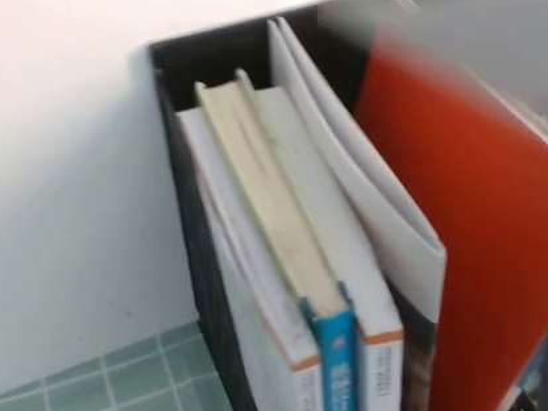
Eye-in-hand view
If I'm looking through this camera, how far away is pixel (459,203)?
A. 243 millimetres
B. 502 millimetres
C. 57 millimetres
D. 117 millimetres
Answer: B.
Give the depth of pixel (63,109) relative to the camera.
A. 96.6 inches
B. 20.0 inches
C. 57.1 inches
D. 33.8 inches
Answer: B.
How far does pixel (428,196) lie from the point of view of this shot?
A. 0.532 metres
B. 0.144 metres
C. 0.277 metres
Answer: A.
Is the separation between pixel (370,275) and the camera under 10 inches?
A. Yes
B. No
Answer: B.
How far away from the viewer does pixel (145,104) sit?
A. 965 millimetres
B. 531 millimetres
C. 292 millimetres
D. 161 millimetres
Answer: B.
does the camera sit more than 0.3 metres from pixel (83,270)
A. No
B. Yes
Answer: B.
